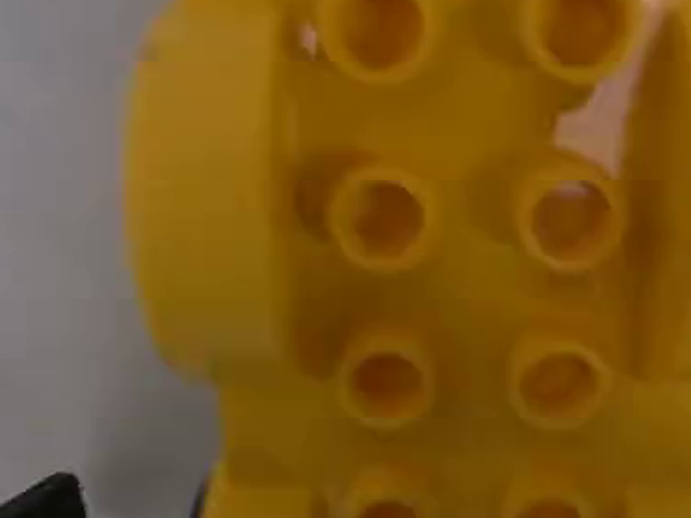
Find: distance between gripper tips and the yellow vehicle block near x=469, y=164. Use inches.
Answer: 2.0
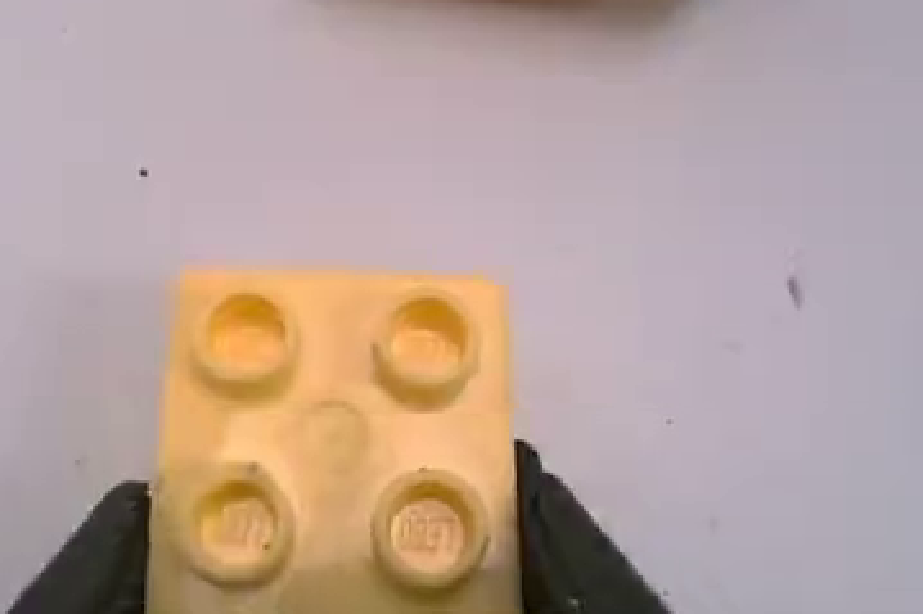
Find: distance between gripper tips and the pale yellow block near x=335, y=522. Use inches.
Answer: 0.4
